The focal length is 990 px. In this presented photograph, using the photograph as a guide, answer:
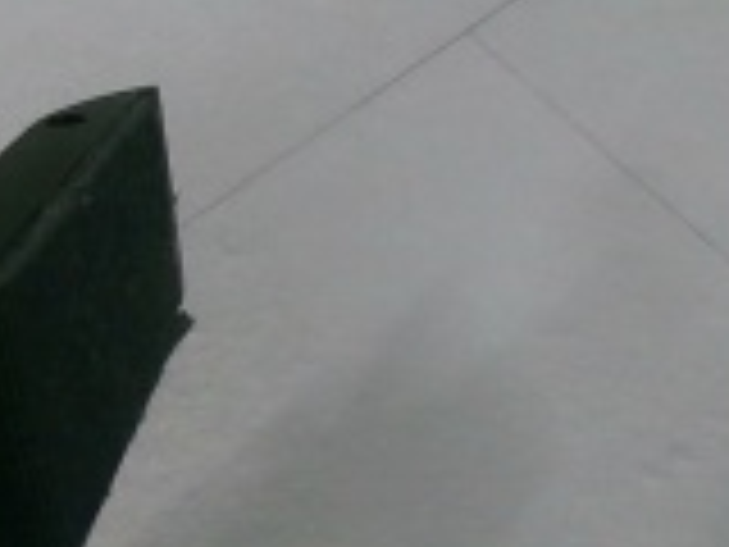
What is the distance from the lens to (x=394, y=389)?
0.450 feet

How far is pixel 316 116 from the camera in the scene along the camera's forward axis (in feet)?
0.52

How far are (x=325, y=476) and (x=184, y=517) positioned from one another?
1.9 cm

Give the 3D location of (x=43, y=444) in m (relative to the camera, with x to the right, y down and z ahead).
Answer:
(-0.026, 0.014, 0.082)

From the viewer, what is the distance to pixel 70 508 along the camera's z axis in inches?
3.43

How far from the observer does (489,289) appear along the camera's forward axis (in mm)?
143

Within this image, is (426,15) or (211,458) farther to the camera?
(426,15)

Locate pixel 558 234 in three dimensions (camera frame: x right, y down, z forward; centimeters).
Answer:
(2.9, -0.6, 14.6)

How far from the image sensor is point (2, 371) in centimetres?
7.8

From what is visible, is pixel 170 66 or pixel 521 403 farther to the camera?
pixel 170 66

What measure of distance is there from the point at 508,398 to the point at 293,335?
0.03m

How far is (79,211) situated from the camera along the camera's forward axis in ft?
0.29

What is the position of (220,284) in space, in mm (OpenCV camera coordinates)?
(-20, 2, 146)

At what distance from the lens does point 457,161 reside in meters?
0.15

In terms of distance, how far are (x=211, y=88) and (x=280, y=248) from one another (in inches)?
1.26

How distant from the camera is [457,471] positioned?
5.16 inches

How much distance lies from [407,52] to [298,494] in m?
0.07

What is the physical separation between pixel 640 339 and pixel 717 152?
0.116ft

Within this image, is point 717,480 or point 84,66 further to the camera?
point 84,66

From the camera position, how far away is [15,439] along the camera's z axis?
0.263 ft

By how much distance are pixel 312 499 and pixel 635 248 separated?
0.06 m
